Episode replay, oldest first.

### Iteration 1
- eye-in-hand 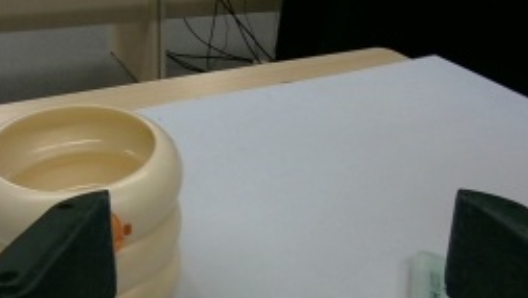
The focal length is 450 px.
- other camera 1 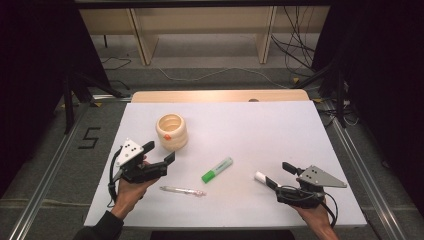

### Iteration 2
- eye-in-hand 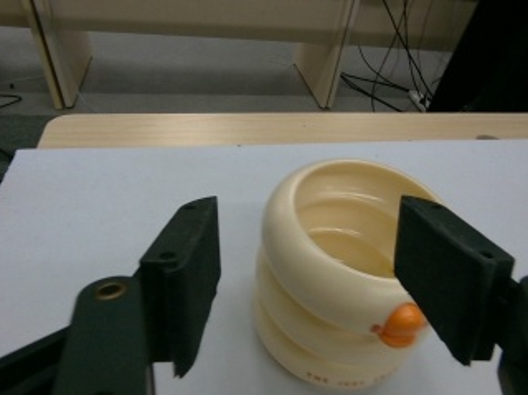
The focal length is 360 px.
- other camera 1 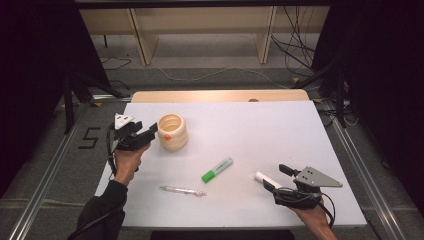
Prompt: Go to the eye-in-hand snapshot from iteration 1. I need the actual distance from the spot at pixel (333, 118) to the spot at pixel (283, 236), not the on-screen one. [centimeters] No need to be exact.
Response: 20

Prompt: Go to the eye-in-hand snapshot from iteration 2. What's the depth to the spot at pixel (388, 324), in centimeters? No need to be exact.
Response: 14

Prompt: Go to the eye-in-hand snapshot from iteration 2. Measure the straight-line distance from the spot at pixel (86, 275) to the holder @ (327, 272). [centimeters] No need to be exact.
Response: 18

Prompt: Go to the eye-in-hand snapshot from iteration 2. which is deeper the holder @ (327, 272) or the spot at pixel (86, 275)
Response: spot at pixel (86, 275)

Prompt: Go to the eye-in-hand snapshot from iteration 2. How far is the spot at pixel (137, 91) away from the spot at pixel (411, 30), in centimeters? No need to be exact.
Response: 133

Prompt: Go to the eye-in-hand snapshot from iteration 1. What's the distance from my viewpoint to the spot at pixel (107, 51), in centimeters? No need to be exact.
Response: 237

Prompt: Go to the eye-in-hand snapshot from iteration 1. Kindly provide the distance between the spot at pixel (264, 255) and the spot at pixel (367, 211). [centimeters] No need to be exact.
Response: 10

